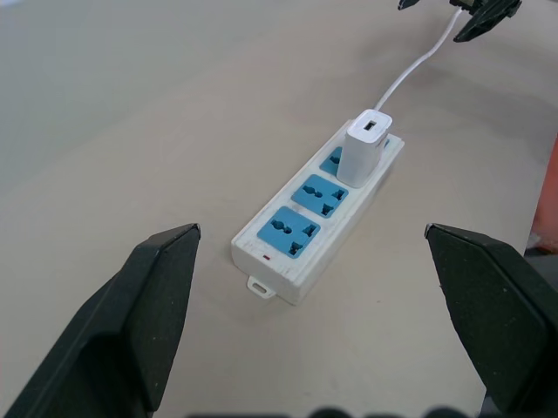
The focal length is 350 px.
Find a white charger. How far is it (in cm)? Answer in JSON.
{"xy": [367, 132], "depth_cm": 23.3}
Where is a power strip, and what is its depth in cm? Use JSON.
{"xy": [285, 247], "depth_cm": 22.5}
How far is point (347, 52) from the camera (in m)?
0.449
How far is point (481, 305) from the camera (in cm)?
7.6
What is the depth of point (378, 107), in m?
0.373
